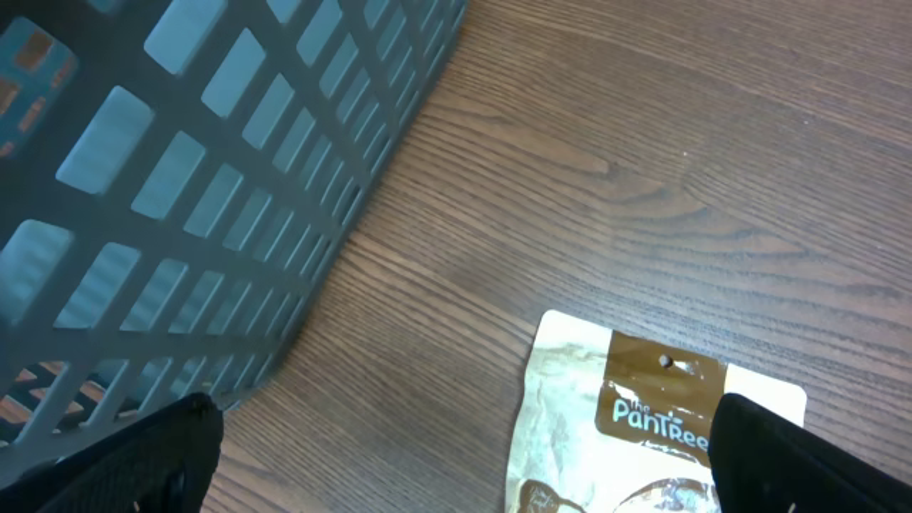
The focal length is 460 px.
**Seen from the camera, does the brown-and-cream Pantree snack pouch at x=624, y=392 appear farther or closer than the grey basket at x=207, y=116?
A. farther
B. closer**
A.

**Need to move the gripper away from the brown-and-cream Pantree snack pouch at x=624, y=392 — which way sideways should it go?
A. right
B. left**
B.

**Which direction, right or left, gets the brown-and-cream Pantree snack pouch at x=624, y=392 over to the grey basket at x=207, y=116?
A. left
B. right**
A.

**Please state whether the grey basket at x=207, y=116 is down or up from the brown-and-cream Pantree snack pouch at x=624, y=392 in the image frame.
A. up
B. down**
A.

